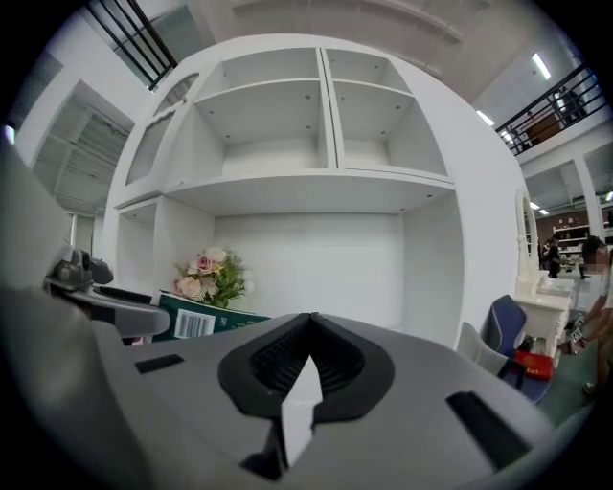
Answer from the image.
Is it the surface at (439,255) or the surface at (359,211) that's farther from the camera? surface at (359,211)
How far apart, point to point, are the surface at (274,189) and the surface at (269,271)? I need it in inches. 10.7
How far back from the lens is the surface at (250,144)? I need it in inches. 19.6
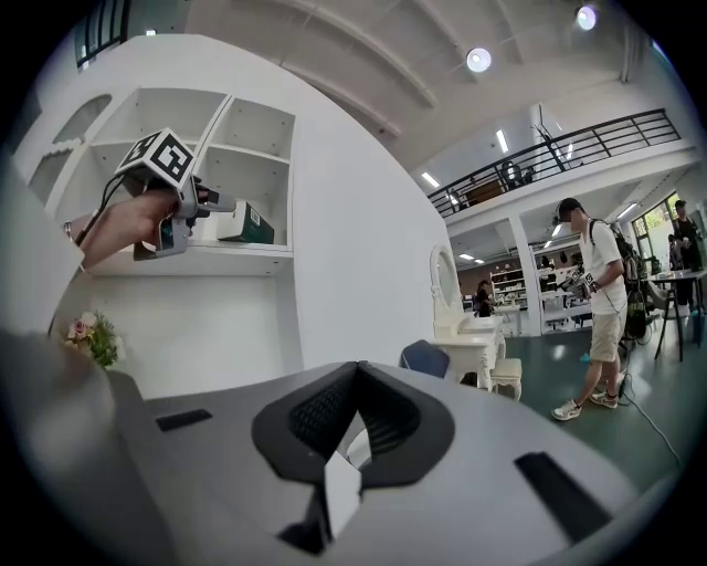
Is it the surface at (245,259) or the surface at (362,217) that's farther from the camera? surface at (362,217)
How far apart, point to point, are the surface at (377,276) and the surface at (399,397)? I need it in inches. 35.1
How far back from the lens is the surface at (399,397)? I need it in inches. 2.8
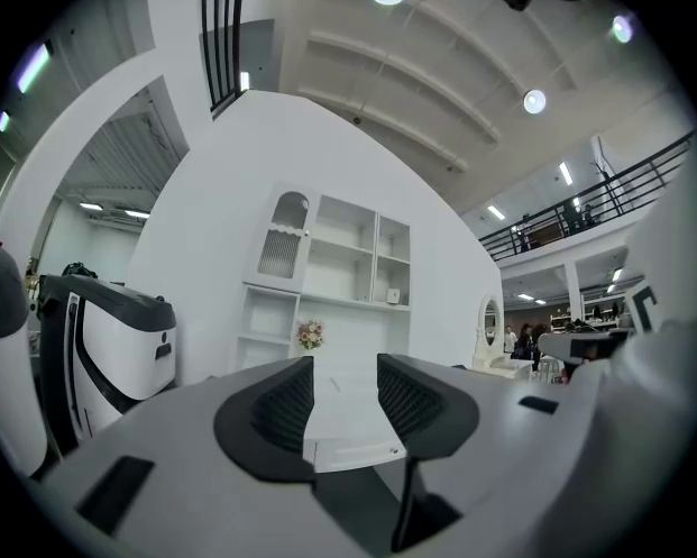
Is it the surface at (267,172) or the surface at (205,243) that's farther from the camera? surface at (267,172)
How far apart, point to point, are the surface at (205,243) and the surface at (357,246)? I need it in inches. 41.6
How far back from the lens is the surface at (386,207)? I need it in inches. 57.7
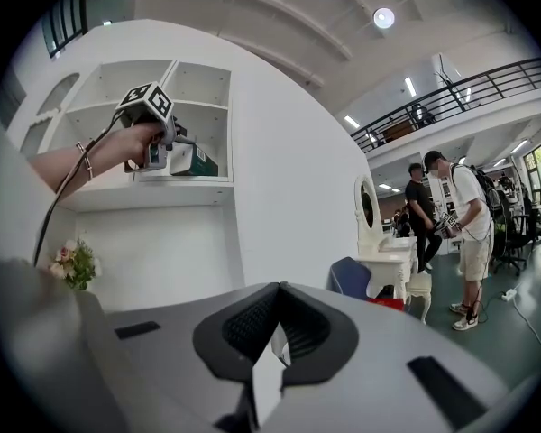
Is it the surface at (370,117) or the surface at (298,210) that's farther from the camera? surface at (370,117)
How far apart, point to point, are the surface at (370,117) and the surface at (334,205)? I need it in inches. 217.9
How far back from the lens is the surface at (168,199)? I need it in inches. 16.6
